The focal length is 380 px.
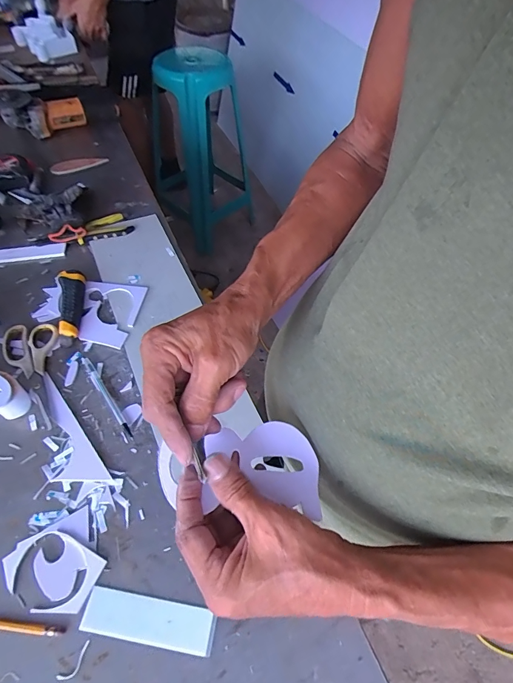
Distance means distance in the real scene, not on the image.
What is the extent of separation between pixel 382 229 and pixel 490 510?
0.192m

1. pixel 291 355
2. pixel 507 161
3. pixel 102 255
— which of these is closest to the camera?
pixel 507 161

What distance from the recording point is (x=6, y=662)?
375 mm

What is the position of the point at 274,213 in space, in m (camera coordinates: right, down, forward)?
(0.089, -0.639, 1.914)

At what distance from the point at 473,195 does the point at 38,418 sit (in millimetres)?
547

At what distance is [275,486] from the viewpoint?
287 millimetres

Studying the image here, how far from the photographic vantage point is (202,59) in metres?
1.396

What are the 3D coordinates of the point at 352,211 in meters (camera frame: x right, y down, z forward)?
(0.092, -0.125, 0.368)

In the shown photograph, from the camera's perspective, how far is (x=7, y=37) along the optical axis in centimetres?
111.3

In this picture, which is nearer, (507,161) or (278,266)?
(507,161)

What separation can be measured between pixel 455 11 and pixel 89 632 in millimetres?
570

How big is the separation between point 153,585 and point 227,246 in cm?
149.5

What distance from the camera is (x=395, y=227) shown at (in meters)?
0.221

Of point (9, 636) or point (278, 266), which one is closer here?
point (278, 266)

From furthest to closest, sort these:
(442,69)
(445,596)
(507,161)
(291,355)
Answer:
(291,355)
(445,596)
(442,69)
(507,161)

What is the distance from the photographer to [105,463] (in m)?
0.490

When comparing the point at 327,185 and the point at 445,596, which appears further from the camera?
the point at 327,185

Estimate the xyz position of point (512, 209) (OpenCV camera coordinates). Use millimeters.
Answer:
(112, -58, 169)

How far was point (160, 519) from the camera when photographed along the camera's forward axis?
1.500ft

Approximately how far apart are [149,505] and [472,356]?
1.316 ft

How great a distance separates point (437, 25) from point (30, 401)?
0.584 metres

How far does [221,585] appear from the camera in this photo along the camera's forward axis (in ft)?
0.775

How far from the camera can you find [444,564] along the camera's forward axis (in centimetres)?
25.0
